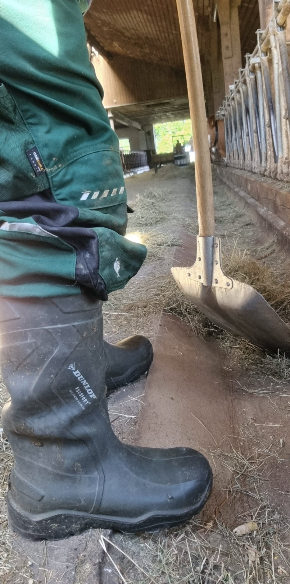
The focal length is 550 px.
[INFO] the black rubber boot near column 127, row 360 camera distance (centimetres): 106.1
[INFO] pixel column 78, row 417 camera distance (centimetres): 92.8
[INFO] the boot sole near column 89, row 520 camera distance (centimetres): 93.5
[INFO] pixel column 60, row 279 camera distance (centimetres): 91.5
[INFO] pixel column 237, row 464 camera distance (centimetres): 99.1
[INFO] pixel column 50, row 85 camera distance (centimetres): 90.5
